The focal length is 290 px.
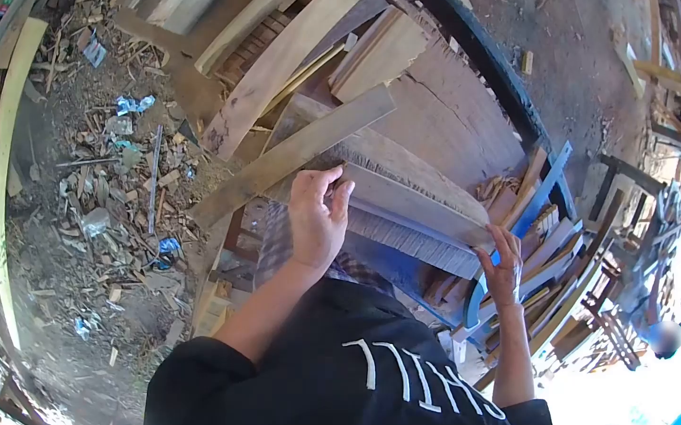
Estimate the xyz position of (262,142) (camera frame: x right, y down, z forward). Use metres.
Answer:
(-0.120, -0.112, 0.435)

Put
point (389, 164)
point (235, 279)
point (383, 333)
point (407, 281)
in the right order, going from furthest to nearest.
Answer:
point (235, 279)
point (407, 281)
point (389, 164)
point (383, 333)

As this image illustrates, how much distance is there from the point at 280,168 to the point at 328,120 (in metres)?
0.088

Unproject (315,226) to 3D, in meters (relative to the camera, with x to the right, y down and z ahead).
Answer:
(-0.029, 0.016, 0.339)

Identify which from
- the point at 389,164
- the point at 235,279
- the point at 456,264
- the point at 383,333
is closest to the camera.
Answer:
the point at 383,333

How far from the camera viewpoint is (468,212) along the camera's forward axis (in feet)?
1.588

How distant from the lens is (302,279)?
0.340 m

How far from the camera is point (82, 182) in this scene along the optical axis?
0.943m

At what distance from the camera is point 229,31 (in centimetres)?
33.6

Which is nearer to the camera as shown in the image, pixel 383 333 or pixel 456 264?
pixel 383 333

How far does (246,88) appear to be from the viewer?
1.072 ft

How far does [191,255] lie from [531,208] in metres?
1.305

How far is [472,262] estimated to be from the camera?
1.690 ft

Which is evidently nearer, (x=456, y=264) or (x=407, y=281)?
(x=456, y=264)

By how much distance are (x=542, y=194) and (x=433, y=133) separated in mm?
317

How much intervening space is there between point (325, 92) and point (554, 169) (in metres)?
0.560

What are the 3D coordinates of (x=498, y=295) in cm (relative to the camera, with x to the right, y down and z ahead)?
(26.9, 13.2, 42.7)

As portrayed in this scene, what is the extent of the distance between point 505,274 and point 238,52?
533 mm

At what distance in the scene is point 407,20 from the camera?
0.389 meters

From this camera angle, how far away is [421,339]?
337 mm

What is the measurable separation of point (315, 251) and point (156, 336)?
5.643 feet

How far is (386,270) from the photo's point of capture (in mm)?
584

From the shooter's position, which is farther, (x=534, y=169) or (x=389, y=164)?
(x=534, y=169)
